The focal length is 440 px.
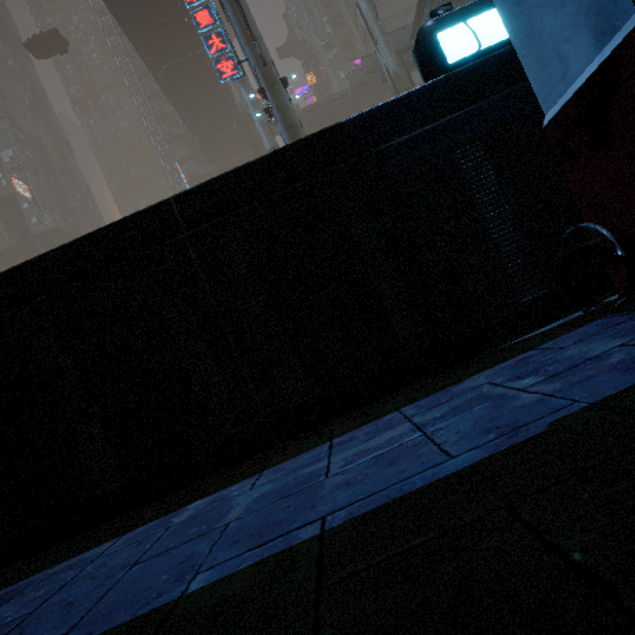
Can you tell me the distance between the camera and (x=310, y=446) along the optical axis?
8.38 ft

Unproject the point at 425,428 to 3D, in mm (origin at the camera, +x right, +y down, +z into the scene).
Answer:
(446, 460, 1765)

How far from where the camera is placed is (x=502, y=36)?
3.37 m

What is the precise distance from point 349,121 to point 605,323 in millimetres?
2270

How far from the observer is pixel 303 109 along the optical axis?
52.3 meters

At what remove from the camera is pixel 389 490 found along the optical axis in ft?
4.07

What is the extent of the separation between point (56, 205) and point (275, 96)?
55.5m

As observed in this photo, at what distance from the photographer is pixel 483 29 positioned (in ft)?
11.1

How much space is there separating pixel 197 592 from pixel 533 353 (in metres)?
1.95

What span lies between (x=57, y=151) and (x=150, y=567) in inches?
3195

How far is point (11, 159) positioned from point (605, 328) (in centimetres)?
7300

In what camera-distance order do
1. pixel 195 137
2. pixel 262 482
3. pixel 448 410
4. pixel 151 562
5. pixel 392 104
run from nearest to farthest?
pixel 151 562
pixel 448 410
pixel 262 482
pixel 392 104
pixel 195 137

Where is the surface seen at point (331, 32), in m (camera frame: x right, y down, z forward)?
(1.98, -35.89, 59.38)

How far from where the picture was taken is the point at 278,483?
6.45 feet

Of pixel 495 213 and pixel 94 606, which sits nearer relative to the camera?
pixel 94 606

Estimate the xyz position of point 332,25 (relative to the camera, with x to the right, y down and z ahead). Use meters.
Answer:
(2.15, -36.73, 59.37)

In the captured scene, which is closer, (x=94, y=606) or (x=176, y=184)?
(x=94, y=606)

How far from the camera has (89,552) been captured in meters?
2.37

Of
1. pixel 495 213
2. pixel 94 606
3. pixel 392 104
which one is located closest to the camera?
pixel 94 606

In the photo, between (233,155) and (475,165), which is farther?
(233,155)

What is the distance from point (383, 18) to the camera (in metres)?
57.6

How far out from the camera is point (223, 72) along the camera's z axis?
1811cm

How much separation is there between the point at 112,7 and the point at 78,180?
40.0 meters
